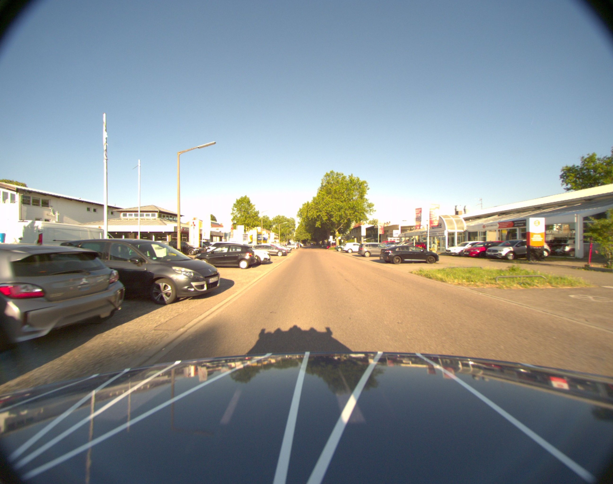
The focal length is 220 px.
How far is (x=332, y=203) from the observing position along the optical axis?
4625 centimetres

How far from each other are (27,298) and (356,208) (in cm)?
4648

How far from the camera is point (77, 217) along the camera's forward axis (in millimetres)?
32779

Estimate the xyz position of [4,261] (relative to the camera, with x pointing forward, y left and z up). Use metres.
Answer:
(2.87, 4.04, -0.23)

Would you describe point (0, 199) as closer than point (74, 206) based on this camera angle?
Yes

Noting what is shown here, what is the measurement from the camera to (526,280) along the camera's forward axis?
25.8ft

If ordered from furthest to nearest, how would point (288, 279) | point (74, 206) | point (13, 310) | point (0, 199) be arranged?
point (74, 206) → point (0, 199) → point (288, 279) → point (13, 310)

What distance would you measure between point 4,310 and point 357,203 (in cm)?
4624

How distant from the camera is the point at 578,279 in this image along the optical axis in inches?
304

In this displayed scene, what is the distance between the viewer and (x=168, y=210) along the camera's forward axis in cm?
3812

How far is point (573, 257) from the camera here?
1499 cm

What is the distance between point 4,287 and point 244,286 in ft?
20.2

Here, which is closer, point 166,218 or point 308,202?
point 166,218

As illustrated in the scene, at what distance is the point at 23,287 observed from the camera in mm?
2838

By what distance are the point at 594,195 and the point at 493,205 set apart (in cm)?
1924

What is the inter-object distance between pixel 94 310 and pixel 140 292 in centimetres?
195

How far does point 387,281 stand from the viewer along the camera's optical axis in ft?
28.4

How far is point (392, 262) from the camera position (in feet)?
53.9

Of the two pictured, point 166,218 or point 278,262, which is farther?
point 166,218

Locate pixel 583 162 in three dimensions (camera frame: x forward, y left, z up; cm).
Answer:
(4488, -5750, 1702)

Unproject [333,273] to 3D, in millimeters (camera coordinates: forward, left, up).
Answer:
(10747, -1267, -1437)

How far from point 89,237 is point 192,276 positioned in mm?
14154

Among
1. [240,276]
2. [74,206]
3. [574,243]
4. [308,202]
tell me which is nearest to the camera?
[240,276]
